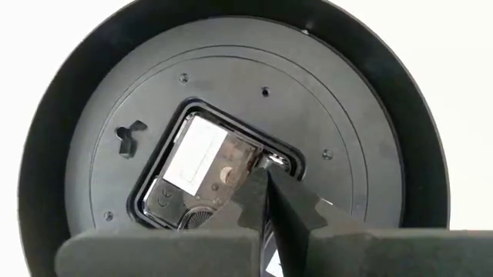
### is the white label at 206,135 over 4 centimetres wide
no

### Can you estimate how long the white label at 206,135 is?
approx. 3.5 centimetres

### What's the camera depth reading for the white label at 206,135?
approx. 12.3 centimetres

